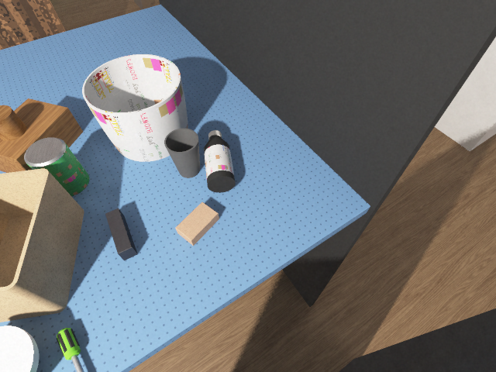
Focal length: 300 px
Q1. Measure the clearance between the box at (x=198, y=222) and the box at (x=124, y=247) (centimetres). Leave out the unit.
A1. 8.1

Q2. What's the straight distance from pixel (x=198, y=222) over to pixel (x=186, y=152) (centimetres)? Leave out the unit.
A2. 13.6

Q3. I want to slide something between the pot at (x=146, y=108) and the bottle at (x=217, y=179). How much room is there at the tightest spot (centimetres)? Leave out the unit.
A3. 5.7

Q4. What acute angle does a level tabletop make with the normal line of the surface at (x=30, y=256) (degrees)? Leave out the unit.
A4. 0

